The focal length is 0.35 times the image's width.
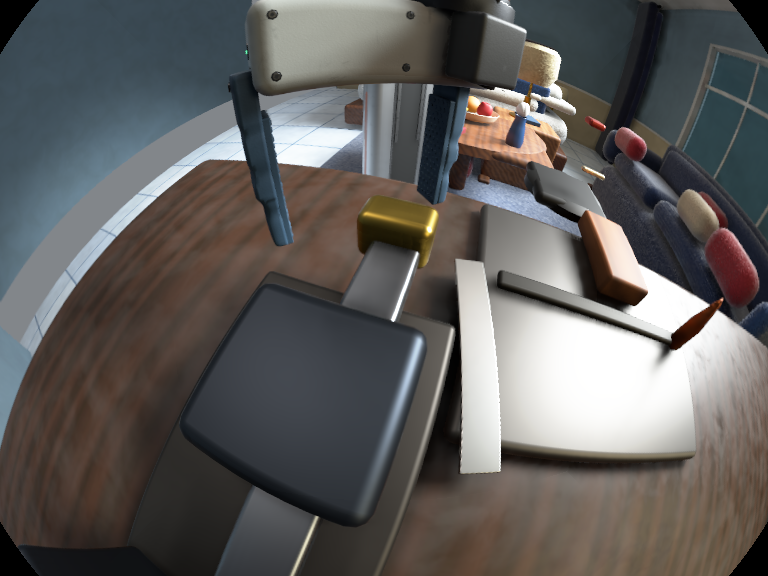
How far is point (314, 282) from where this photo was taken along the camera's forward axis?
0.795ft

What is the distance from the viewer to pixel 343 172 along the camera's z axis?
372 mm

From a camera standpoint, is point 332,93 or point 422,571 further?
point 332,93

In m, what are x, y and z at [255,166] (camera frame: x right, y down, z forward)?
(-0.059, -0.056, 0.107)

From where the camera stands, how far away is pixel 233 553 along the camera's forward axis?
0.06 m

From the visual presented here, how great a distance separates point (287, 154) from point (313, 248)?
235.4cm

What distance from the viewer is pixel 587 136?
3304 millimetres

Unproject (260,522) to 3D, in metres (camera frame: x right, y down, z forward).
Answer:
(-0.053, 0.101, 0.077)

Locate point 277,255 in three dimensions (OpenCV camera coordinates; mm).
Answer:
(-109, -33, 261)

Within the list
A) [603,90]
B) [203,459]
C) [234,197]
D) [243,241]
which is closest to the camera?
[203,459]

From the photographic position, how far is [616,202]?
5.172ft

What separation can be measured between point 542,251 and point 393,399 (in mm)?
251

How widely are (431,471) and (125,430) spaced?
255 millimetres

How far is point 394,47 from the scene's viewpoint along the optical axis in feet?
0.27

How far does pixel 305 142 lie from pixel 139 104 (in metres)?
3.55

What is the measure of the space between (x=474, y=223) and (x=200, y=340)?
318 mm

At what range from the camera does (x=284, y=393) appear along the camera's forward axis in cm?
10.3

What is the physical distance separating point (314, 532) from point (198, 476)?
91mm

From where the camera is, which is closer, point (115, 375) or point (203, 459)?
point (203, 459)

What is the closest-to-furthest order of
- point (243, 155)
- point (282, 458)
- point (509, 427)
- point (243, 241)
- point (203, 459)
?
point (282, 458), point (203, 459), point (509, 427), point (243, 241), point (243, 155)

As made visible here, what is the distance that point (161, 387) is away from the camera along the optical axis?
0.541 feet

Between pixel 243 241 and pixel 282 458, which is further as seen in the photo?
pixel 243 241

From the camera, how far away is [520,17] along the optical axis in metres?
2.27
